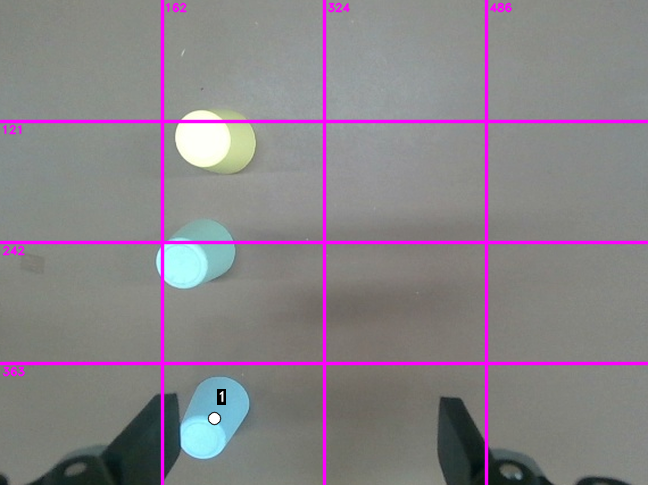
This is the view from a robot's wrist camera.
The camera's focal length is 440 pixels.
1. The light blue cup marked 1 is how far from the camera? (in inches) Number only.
20.2
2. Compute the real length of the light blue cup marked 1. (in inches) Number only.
4.1
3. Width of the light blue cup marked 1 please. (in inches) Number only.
2.6
